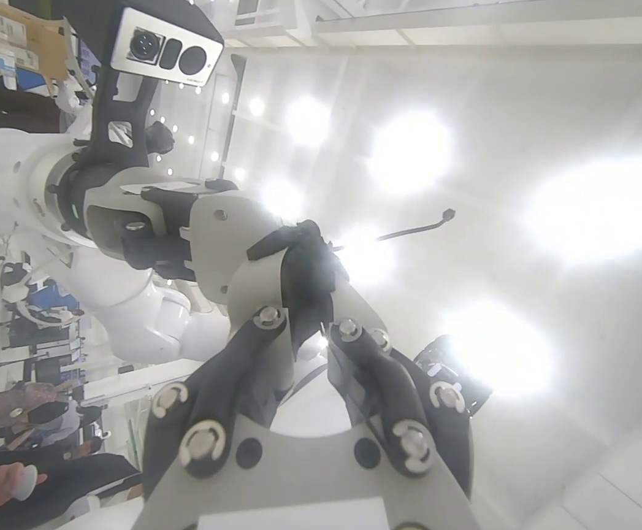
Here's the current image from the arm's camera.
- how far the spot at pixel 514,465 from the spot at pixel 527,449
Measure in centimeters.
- Around 32.6 centimeters
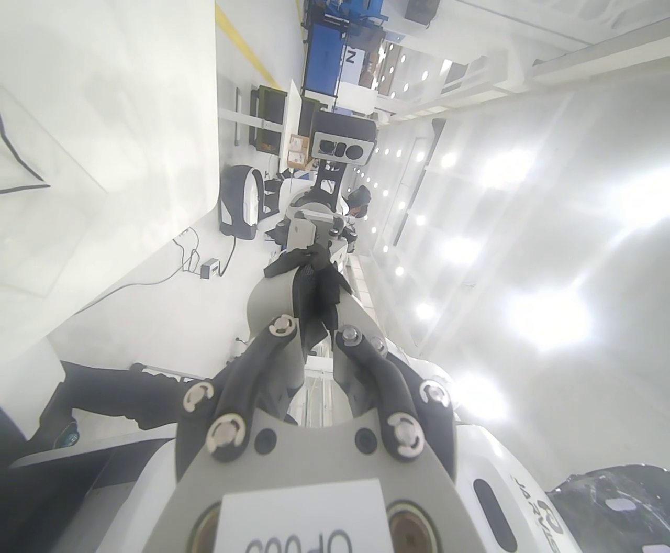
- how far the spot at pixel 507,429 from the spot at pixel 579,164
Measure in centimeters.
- Around 405.5 centimeters
